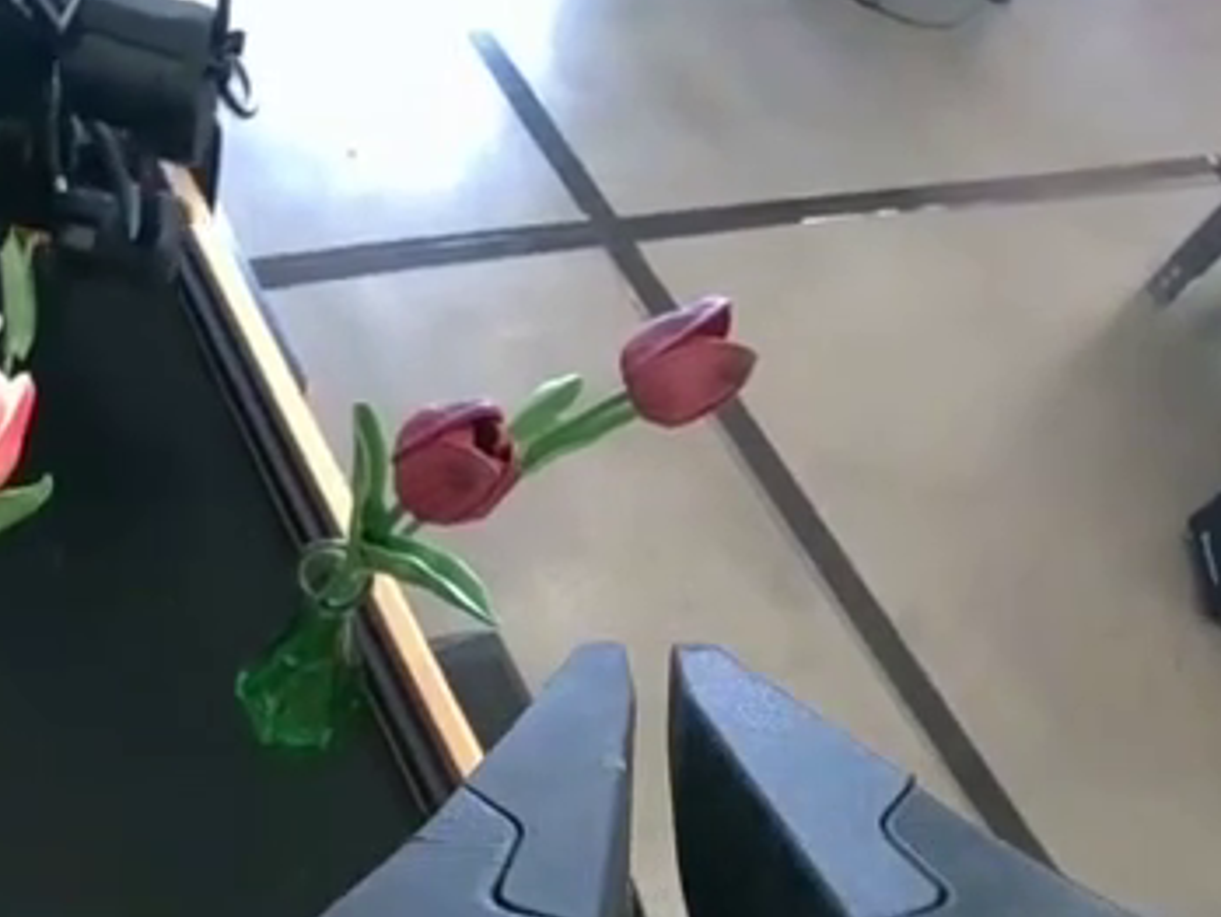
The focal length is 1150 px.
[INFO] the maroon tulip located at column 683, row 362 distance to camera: 38.6 centimetres.
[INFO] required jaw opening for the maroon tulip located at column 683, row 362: 4.0 centimetres.
